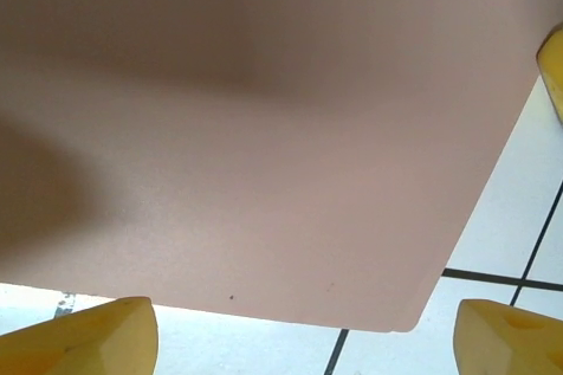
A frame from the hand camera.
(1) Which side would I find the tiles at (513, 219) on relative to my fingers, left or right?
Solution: Right!
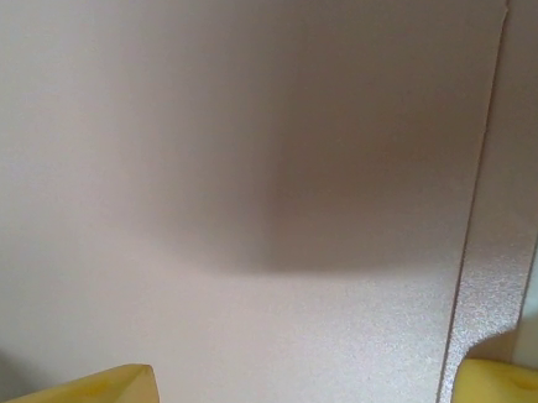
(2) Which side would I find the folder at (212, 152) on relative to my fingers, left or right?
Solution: Left!
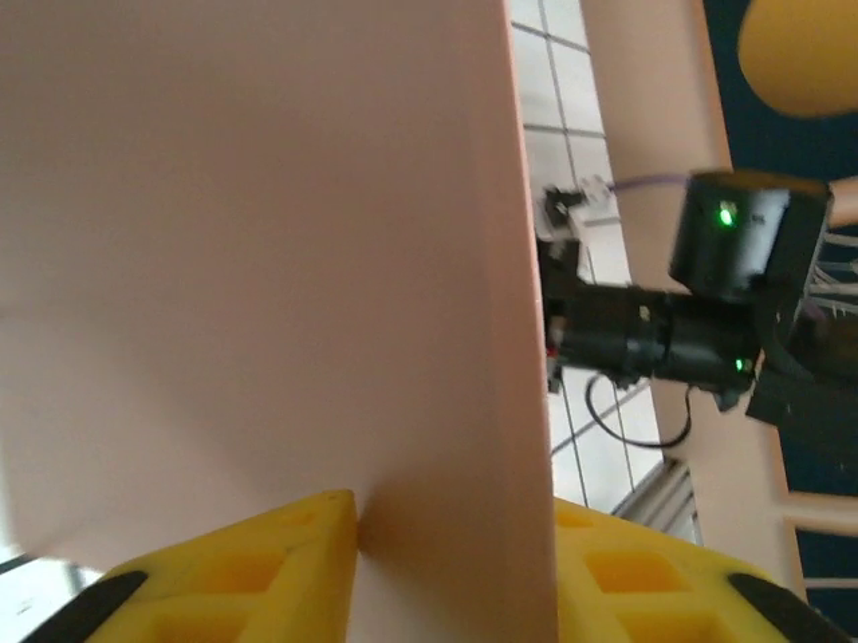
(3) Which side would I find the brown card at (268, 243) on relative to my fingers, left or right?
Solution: Left!
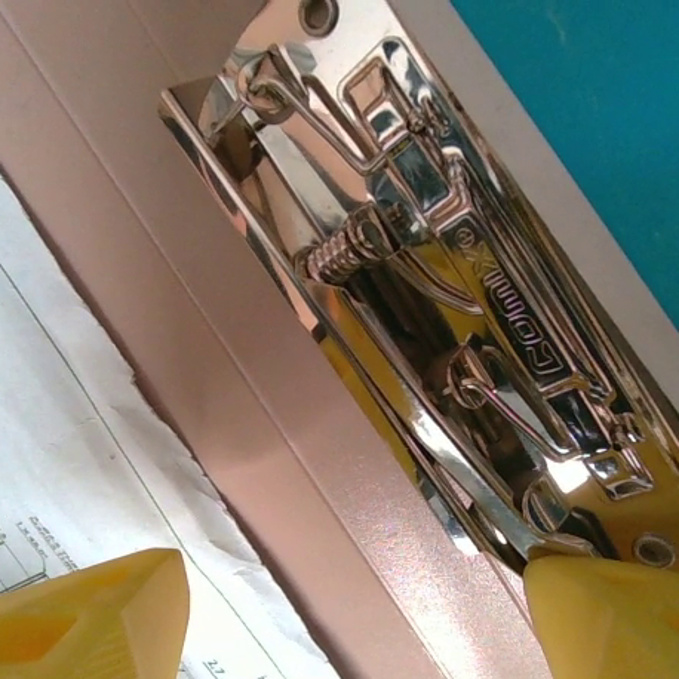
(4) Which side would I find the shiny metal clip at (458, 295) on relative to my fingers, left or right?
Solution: Right!
